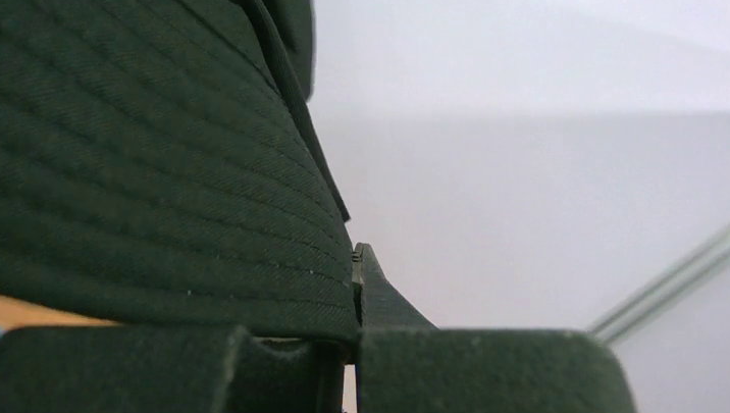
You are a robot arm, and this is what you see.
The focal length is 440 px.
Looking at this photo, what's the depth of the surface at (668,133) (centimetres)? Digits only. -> 55.0
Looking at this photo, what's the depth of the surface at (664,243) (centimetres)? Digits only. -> 61.6
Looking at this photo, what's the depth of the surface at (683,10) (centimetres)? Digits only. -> 49.0
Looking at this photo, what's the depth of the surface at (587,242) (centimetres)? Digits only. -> 61.0
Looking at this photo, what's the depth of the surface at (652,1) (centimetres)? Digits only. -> 48.5
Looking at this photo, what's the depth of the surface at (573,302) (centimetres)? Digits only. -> 65.2
